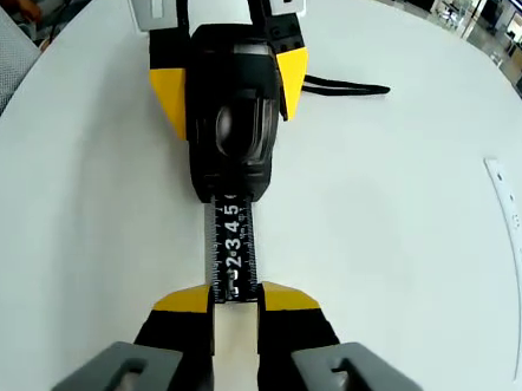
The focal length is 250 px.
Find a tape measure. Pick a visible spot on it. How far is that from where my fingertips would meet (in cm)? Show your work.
Where the fingertips would meet: pixel (245, 283), depth ≈ 12.5 cm
Tape measure: pixel (232, 251), depth ≈ 12.5 cm
Ahead = object depth - fingertip depth = 12.5 - 12.5 = 0.0 cm
Right of the fingertips ≈ -0.7 cm
Down from the fingertips ≈ -1.9 cm
Straight-line distance = √(ahead² + right² + down²) = √(0.0² + (-0.7)² + (-1.9)²) = 2.0 cm
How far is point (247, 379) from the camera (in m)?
0.098
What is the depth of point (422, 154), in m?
0.183
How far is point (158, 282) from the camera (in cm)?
12.3
